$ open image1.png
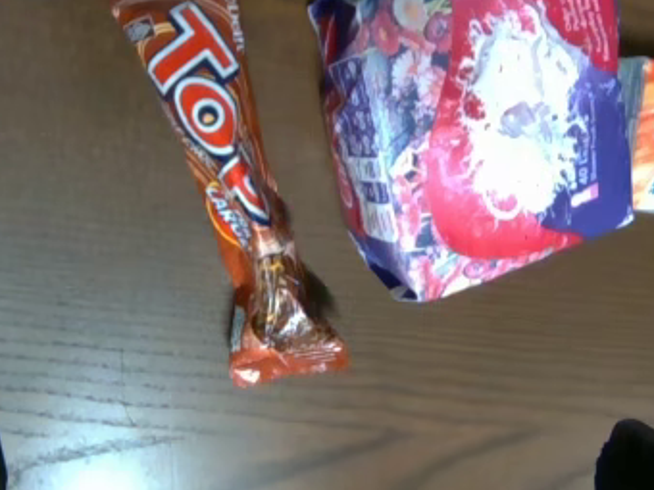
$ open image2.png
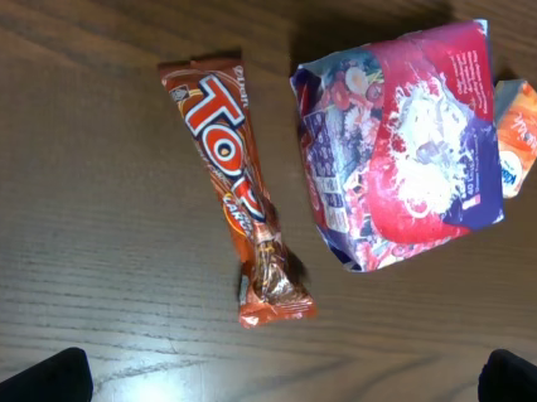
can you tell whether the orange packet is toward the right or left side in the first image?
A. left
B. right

A

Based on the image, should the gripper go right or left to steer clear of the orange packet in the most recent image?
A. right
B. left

B

